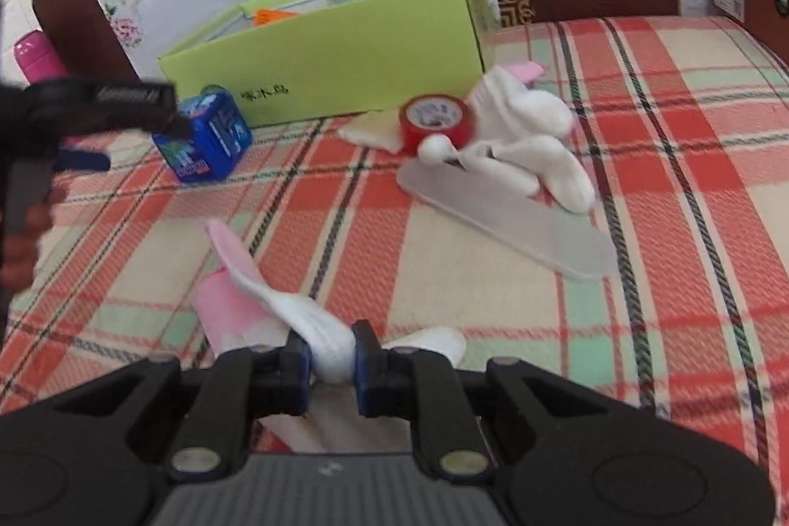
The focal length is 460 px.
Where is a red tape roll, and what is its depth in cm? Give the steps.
Position in the image: (436, 121)
Endpoints: (399, 129), (474, 115)
Apparent size = √((474 − 399)² + (129 − 115)²) = 76 px
Real size ≈ 4.9 cm
Distance = focal length × real size / apparent size = 460 × 4.9 / 76 = 29.7 cm
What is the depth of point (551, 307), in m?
0.178
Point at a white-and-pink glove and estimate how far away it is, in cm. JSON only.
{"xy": [291, 312], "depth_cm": 13.7}
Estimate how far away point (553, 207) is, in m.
0.221
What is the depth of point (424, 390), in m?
0.080
